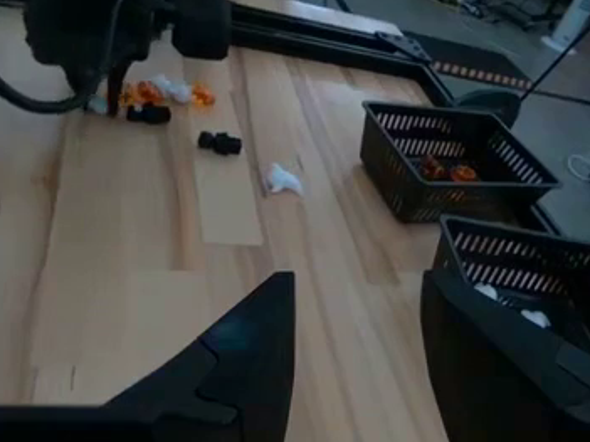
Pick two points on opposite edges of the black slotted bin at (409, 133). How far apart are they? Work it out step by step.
Actual size ≈ 17.0 cm
Edge pixels: (362, 159), (553, 176)
Apparent size = sqrt((553 - 362)^2 + (176 - 159)^2) = 192 px
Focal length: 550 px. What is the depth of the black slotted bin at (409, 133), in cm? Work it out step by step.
Distance from the camera = focal length * actual size / apparent size = 550 * 17.0 / 192 = 48.7 cm
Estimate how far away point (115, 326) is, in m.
0.291
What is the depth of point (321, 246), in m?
0.393
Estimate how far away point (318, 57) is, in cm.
63.7
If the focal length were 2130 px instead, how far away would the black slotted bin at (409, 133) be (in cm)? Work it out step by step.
Distance from the camera = focal length * actual size / apparent size = 2130 * 17.0 / 192 = 188.6 cm
